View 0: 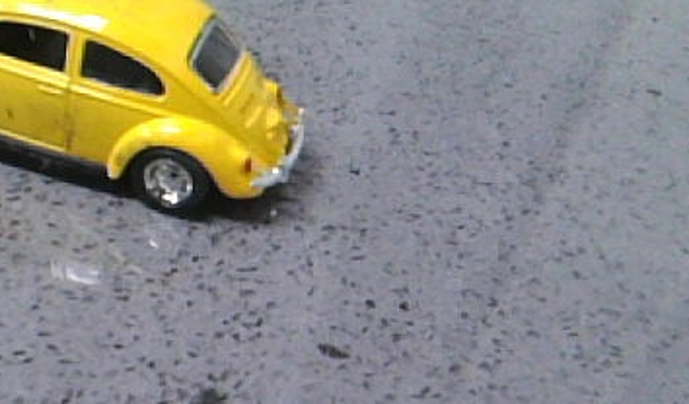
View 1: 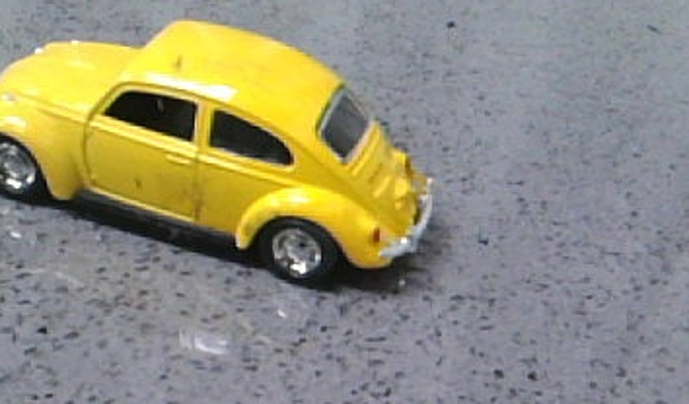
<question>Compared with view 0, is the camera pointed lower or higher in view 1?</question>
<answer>higher</answer>
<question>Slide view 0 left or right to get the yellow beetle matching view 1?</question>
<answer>right</answer>
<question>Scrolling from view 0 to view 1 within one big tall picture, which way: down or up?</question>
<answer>up</answer>
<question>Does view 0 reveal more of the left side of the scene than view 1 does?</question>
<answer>no</answer>
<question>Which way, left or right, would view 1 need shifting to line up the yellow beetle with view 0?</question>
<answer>left</answer>
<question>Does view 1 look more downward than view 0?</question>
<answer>no</answer>
